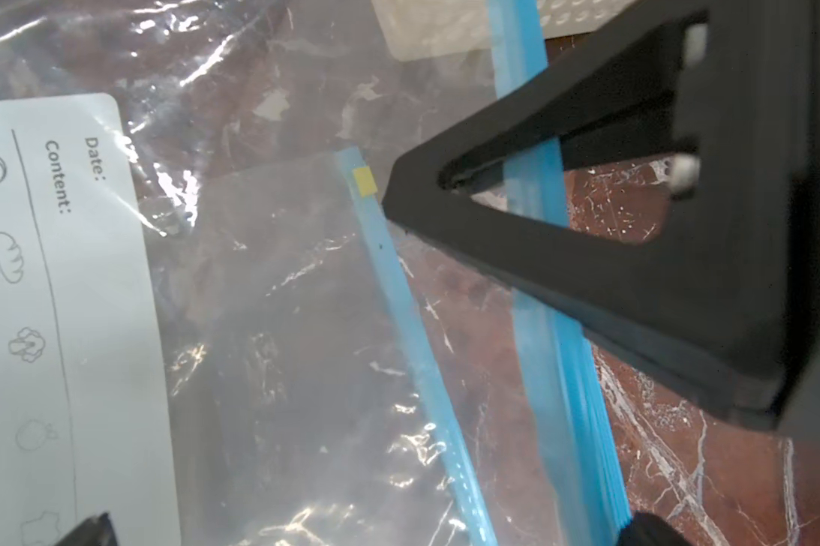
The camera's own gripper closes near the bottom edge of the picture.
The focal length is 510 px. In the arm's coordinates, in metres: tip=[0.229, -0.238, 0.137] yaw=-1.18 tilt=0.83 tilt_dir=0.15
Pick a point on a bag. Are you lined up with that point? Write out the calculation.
Bag: pixel (276, 353)
Going straight down, the gripper lands at: (292, 485)
Error right in the image ≈ -0.010 m
Error up in the image ≈ 0.050 m
Image right, in the arm's axes = (cos(yaw), sin(yaw)) = (cos(-1.18), sin(-1.18)) = (0.381, -0.925)
Image up, in the arm's axes = (-sin(yaw), cos(yaw)) = (0.925, 0.381)
Move = error right · image right + error up · image up = -0.010 · (0.381, -0.925) + 0.050 · (0.925, 0.381) = (0.042, 0.028) m
Goal = tip + move = (0.229, -0.238) + (0.042, 0.028) = (0.271, -0.210) m
Distance to move = √(0.042² + 0.028²) = 0.050 m
Lined up (within 0.02 m)? 0.050 ≥ 0.02, so no
